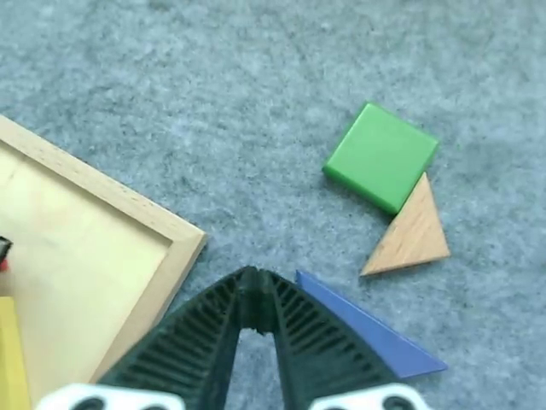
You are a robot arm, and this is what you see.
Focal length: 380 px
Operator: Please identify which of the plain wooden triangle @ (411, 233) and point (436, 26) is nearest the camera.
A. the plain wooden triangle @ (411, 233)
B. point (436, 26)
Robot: A.
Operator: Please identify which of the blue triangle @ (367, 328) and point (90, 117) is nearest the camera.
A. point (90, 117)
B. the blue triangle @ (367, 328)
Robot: B.
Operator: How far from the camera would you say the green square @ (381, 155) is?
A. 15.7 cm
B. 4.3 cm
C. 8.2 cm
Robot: A.
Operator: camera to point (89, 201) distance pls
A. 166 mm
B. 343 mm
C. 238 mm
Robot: A.
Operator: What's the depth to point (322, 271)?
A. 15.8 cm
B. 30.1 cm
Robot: A.
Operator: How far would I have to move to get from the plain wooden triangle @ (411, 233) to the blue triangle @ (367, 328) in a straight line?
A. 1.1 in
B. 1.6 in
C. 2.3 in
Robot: B.
